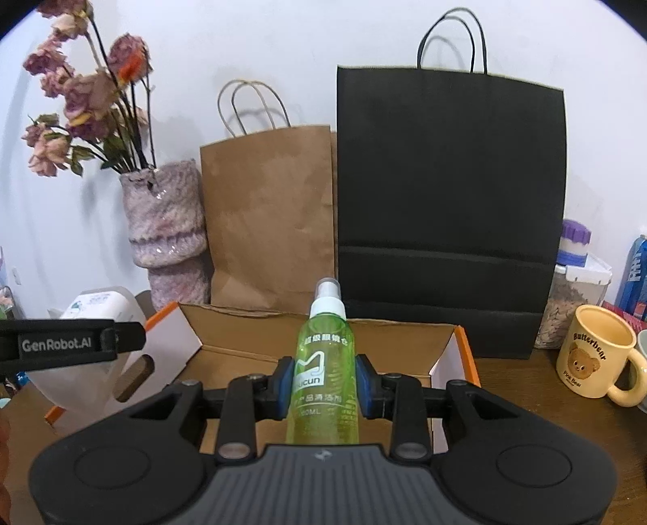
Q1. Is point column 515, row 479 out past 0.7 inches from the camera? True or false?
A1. True

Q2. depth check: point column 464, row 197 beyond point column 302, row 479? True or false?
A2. True

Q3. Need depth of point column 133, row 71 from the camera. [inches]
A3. 7.2 inches

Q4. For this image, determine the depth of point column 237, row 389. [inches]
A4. 3.3 inches

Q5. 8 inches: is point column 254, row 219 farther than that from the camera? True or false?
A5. True

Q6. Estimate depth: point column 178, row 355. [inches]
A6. 12.9 inches

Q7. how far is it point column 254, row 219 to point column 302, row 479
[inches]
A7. 14.8 inches

